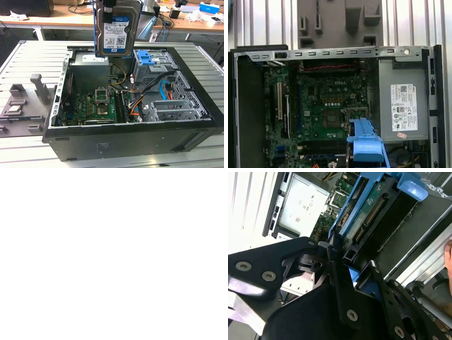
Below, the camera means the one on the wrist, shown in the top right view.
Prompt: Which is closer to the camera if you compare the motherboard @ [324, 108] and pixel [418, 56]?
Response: pixel [418, 56]

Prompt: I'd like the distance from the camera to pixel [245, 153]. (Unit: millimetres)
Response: around 351 mm

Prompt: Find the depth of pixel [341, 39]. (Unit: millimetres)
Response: around 492 mm

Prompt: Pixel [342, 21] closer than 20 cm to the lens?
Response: no

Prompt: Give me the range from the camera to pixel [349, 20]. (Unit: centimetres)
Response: around 42 cm

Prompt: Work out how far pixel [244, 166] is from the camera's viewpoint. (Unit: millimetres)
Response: around 343 mm

